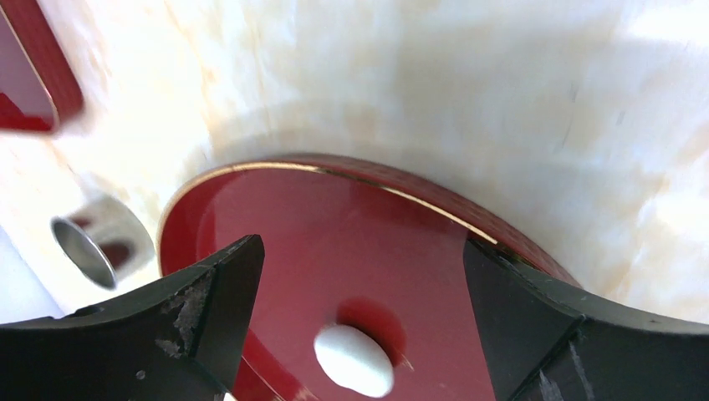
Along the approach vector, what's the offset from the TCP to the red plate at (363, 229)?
about 19 mm
